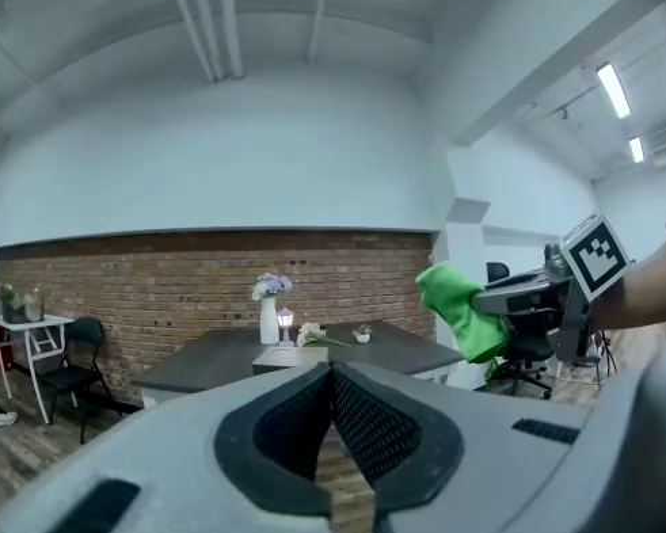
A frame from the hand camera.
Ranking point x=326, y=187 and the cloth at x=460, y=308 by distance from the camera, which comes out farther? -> Point x=326, y=187
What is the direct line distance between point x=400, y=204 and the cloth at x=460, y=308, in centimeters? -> 131.7cm
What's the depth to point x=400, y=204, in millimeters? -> 1426mm
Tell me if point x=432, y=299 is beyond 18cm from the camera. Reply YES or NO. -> YES
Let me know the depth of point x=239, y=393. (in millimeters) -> 74mm
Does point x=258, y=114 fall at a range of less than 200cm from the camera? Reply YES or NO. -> YES
